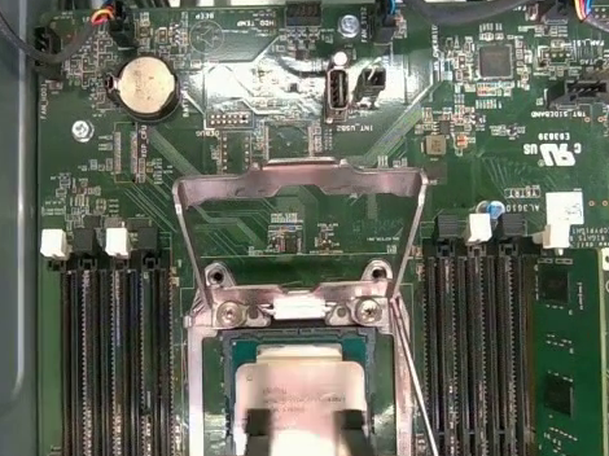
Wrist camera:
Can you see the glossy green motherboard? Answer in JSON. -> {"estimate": true}
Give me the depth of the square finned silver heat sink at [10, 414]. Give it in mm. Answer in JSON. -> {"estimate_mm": null}
